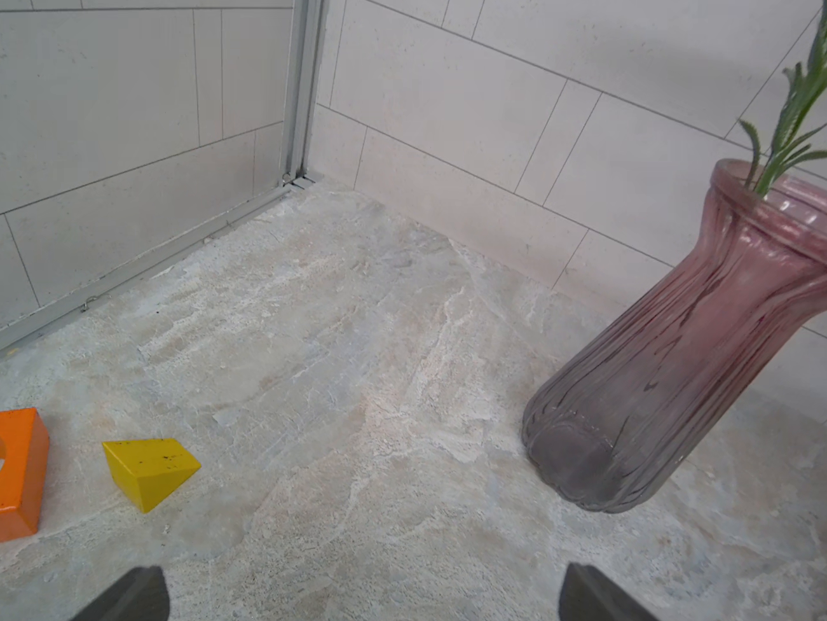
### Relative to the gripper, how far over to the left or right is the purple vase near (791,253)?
right by 19.0 centimetres

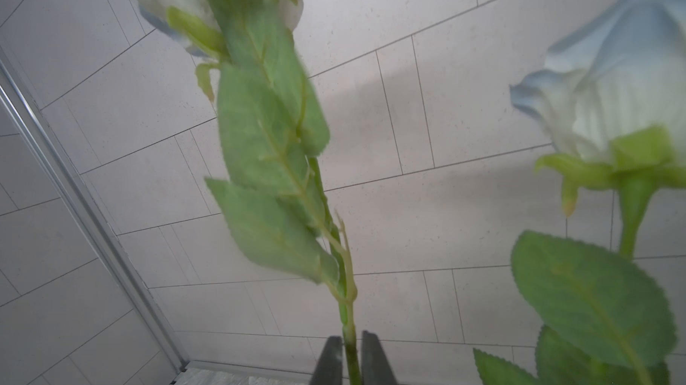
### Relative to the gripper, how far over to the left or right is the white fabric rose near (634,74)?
right by 7.7 centimetres

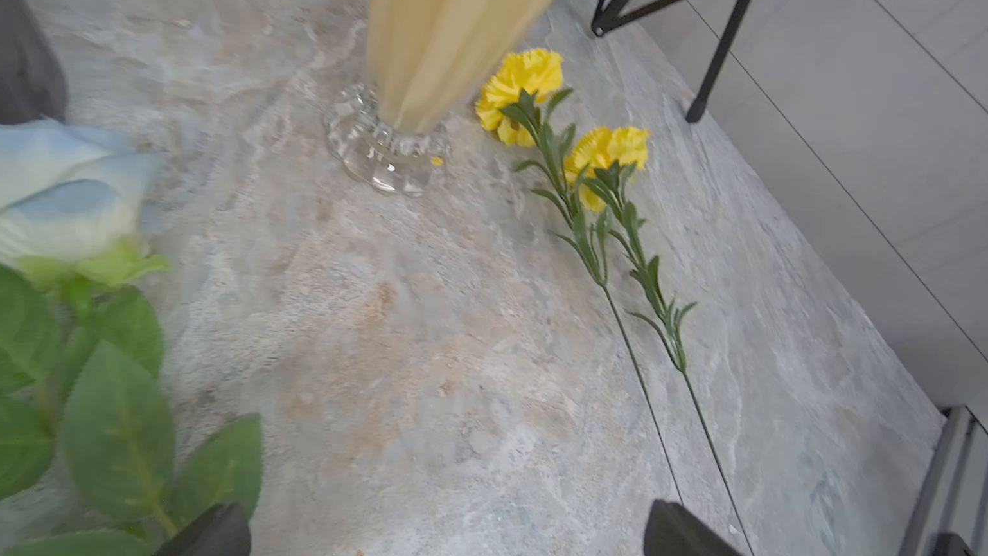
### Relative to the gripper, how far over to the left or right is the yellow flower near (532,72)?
right by 6.2 centimetres

